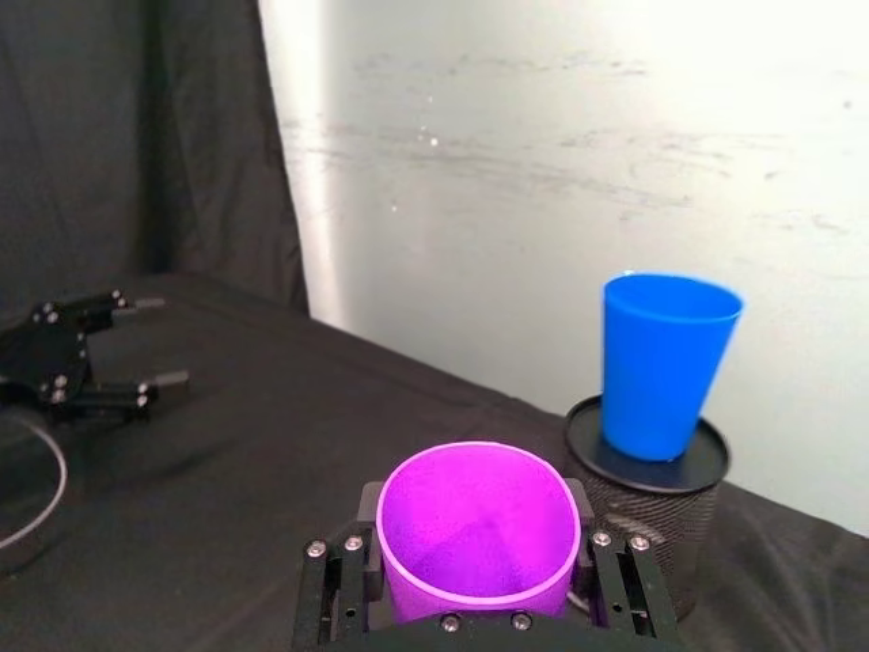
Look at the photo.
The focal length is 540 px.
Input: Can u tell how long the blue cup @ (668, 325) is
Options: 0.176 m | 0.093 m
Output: 0.093 m
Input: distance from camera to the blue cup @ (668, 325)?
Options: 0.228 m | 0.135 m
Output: 0.228 m
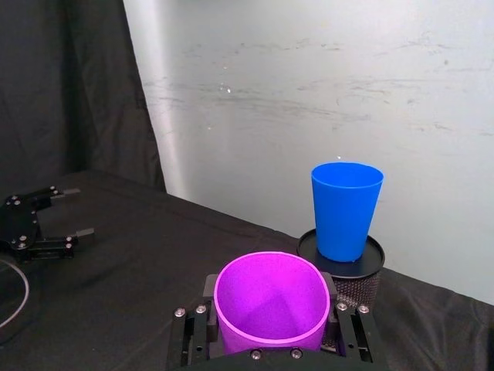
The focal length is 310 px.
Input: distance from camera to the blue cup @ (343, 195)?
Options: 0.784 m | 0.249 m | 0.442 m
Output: 0.249 m
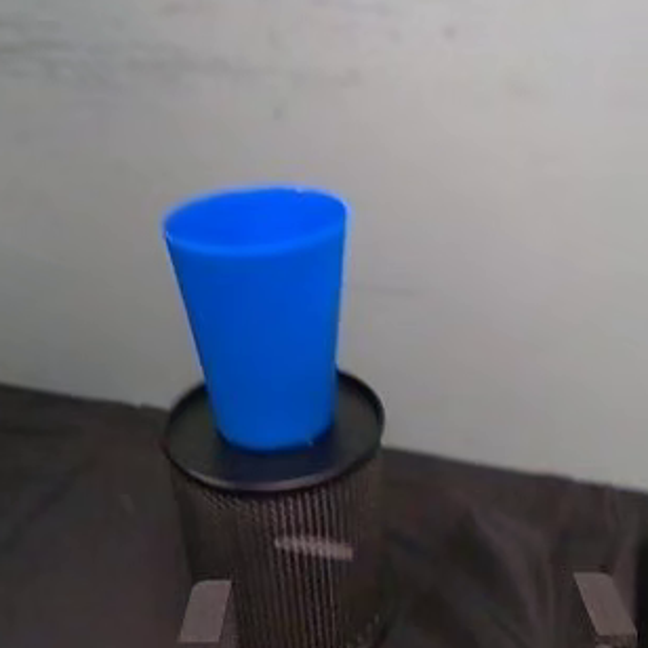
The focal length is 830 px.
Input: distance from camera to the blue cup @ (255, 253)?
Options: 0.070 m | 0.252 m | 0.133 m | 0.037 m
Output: 0.252 m
